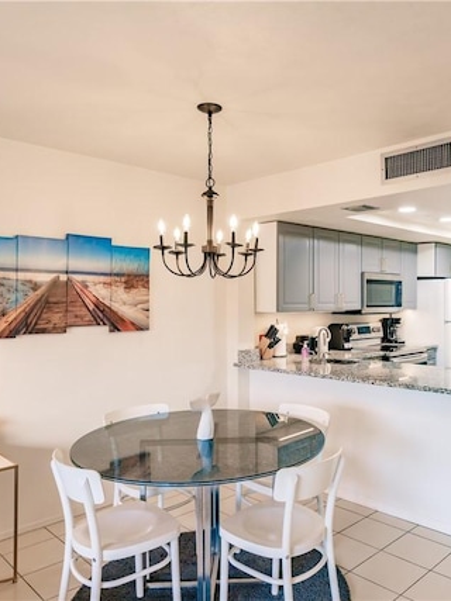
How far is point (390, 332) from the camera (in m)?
6.012
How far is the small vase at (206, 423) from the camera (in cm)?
247.7
